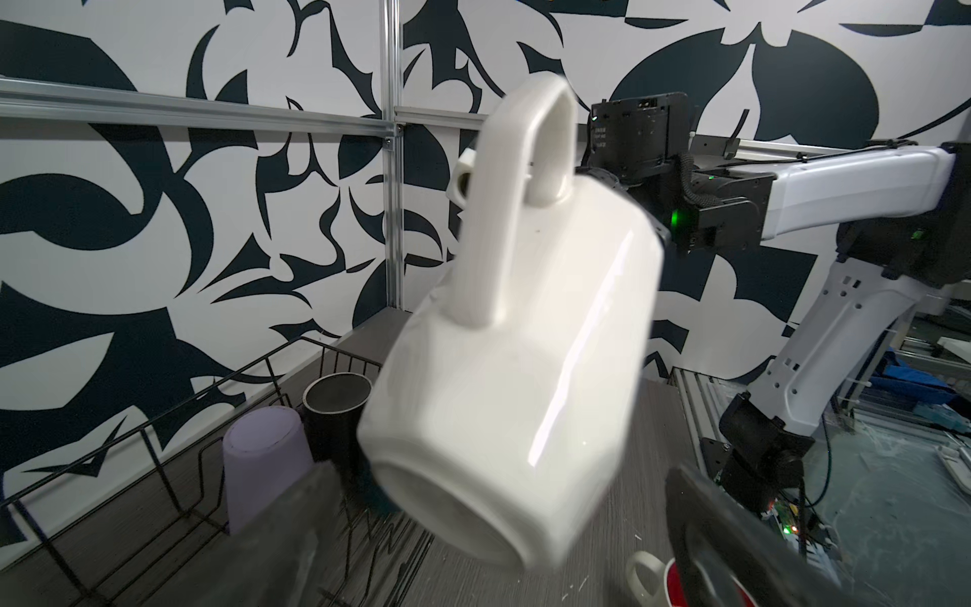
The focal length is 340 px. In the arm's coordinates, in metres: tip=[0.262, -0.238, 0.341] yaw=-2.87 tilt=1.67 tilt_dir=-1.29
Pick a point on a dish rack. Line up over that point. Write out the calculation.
Dish rack: pixel (379, 551)
Where the gripper would land: (495, 483)
Error right in the picture ≈ -0.110 m
Error up in the picture ≈ 0.188 m (as if seen from straight overhead; perspective puts the point's pixel below the landing spot)
Picture right, in the arm's axes = (cos(yaw), sin(yaw)) = (cos(-2.87), sin(-2.87)) = (-0.963, -0.268)
Picture up, in the arm's axes = (-sin(yaw), cos(yaw)) = (0.268, -0.963)
Move = error right * picture right + error up * picture up = -0.110 * (-0.963, -0.268) + 0.188 * (0.268, -0.963) = (0.156, -0.152) m
New position = tip + move = (0.262, -0.238) + (0.156, -0.152) = (0.418, -0.390) m
Length of the move = sqrt(0.156^2 + (-0.152)^2) = 0.218 m
Lined up to begin with (within 0.02 m)? 0.218 >= 0.02, so no
